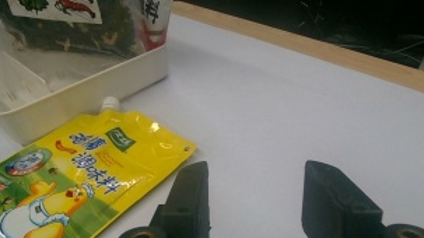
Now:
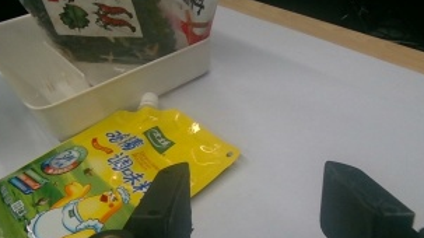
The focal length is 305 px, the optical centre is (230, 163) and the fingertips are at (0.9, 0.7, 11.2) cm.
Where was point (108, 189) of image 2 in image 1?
[73, 185]
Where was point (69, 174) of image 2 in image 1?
[34, 174]
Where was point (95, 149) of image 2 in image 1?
[59, 150]
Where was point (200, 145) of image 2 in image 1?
[160, 142]
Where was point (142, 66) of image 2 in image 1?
[102, 72]
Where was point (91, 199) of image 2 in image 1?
[57, 195]
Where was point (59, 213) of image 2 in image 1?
[26, 210]
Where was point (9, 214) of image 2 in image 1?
out of view
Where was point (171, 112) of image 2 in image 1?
[132, 114]
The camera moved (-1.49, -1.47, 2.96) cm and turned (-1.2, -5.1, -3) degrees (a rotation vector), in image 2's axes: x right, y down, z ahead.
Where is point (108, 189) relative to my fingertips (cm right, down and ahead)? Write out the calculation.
Match in image 1: (73, 185)
Lens distortion: small
With the camera's turn undone = (73, 185) rotated by (1.2, 5.1, 3) degrees = (105, 171)
Disparity in y = 171 - 189 = -18 px
Pixels from centre = 171 - 163 = 8 px
Depth = (focal length * move down - pixels from centre * move ahead) / disparity = (305 * (-1.47) - 8 * 2.96) / (-18) = (-448.35 - 23.68) / (-18) = -472.03 / (-18) = 26.2 cm
Right of the camera = (x - centre x) * depth / focal length = (108 - 230) * 26.2 / 305 = -10.5 cm
Down from the camera = (y - centre y) * depth / focal length = (189 - 163) * 26.2 / 305 = 2.2 cm
From the fingertips = (right, down, depth) - fingertips = (-10.5, 2.2, 26.2) - (0.9, 0.7, 11.2) = (-11.4, 1.5, 15.0) cm
Between the fingers? no
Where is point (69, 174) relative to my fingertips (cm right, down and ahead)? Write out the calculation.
Match in image 1: (34, 174)
Lens distortion: small
With the camera's turn undone = (34, 174) rotated by (1.2, 5.1, 3) degrees = (70, 158)
Disparity in y = 158 - 174 = -16 px
Pixels from centre = 158 - 163 = -5 px
Depth = (focal length * move down - pixels from centre * move ahead) / disparity = (305 * (-1.47) - (-5) * 2.96) / (-16) = (-448.35 - (-14.8)) / (-16) = -433.55 / (-16) = 27.1 cm
Right of the camera = (x - centre x) * depth / focal length = (69 - 230) * 27.1 / 305 = -14.3 cm
Down from the camera = (y - centre y) * depth / focal length = (174 - 163) * 27.1 / 305 = 1.0 cm
From the fingertips = (right, down, depth) - fingertips = (-14.3, 1.0, 27.1) - (0.9, 0.7, 11.2) = (-15.2, 0.3, 15.9) cm
Between the fingers? no
